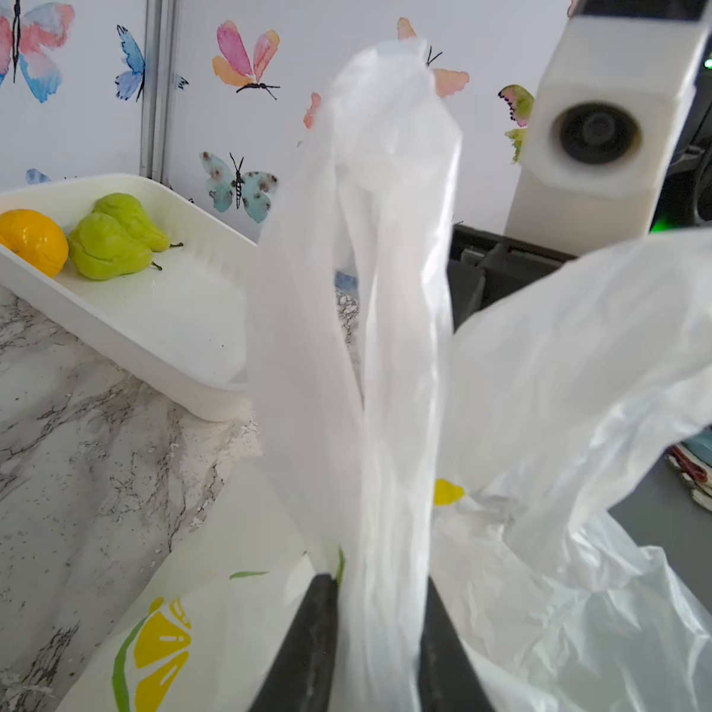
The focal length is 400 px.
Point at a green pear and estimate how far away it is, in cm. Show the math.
Pixel: (105, 256)
Edges: (85, 276), (126, 230)
Apparent size = √((126 − 85)² + (276 − 230)²) = 62 px
True size ≈ 6.9 cm
Distance = focal length × true size / apparent size = 400 × 6.9 / 62 = 44.5 cm
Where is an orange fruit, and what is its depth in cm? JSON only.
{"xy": [26, 231], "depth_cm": 41.0}
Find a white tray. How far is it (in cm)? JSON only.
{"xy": [165, 322], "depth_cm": 49.2}
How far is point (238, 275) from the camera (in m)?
0.586
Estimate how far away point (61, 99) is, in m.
0.523
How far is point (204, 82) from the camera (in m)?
0.653
